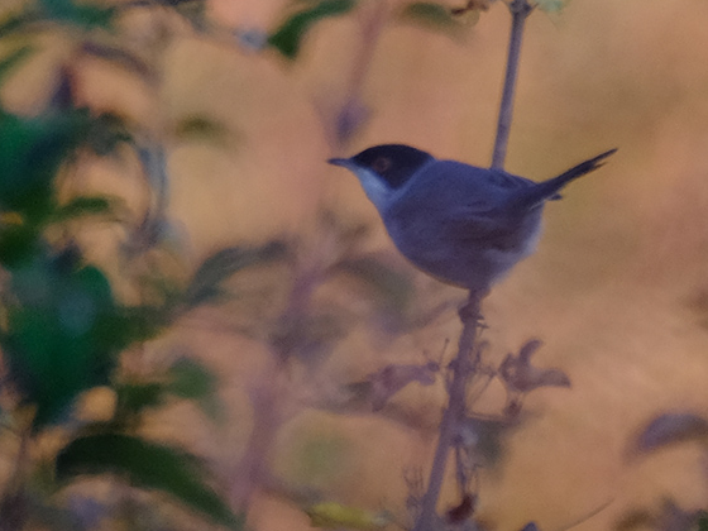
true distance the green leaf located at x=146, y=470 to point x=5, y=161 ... 4.7 inches
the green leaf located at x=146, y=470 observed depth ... 22.5 inches
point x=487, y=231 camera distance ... 38.7 inches
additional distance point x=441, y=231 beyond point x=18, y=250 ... 15.6 inches
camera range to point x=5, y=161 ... 23.4 inches
